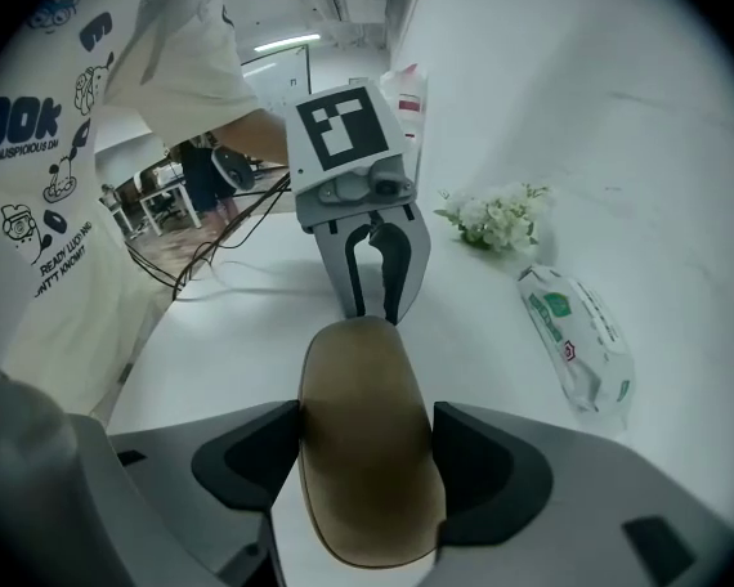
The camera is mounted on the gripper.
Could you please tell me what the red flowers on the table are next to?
The flowers are actually white, and they are next to a white plastic packet with green markings.
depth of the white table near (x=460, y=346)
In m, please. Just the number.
0.180
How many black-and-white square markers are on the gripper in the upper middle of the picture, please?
There is one black-and-white square marker visible on that gripper.
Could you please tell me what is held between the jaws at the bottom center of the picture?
A brown, rounded, elongated object
